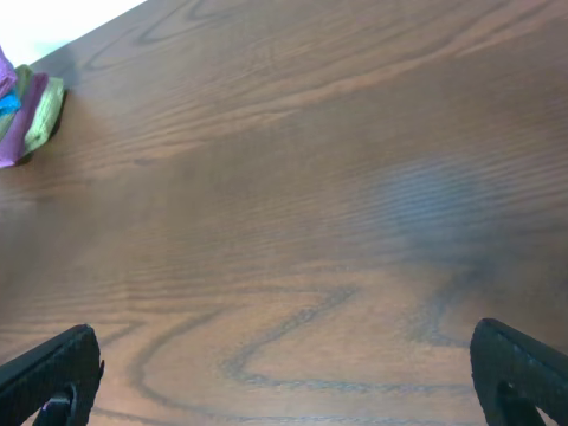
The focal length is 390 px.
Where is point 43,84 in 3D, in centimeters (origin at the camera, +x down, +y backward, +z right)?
(-19.6, -57.2, -36.7)

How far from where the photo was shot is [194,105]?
1.438 feet

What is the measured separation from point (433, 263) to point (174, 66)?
1.327 ft

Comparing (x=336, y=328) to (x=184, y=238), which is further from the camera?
(x=184, y=238)

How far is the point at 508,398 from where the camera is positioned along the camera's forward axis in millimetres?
83

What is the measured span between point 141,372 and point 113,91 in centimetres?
39.2

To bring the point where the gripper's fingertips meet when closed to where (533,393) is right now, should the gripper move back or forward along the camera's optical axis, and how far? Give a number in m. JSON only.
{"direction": "back", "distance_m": 0.021}

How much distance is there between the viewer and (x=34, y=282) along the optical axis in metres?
0.427

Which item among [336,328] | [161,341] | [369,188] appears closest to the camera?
[336,328]

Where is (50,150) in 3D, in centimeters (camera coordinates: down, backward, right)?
(-8.9, -54.0, -33.5)

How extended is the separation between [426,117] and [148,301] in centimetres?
28.6

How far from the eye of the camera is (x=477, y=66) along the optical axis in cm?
30.5

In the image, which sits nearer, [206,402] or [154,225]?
[206,402]

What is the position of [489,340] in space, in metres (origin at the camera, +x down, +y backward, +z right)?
(0.029, -0.089, 0.047)

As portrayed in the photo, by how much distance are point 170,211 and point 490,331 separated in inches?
13.28

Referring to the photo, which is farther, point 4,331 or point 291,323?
point 4,331

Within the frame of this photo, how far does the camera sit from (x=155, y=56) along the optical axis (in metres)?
0.525

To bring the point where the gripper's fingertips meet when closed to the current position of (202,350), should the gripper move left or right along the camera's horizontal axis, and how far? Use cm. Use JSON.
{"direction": "left", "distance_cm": 6.2}

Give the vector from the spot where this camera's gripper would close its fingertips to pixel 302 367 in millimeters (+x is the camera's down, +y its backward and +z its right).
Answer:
(72, -169, 14)

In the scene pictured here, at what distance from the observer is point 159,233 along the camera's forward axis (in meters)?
0.376

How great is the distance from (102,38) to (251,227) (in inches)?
19.78

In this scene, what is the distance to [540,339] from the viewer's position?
0.707ft

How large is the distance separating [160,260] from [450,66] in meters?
0.306

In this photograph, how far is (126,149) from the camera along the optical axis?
0.460 meters

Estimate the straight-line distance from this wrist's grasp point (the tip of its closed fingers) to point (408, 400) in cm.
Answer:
17.3

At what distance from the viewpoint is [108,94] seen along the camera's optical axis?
0.536m

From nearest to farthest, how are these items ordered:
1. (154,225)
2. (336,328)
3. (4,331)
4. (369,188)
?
(336,328) → (369,188) → (154,225) → (4,331)
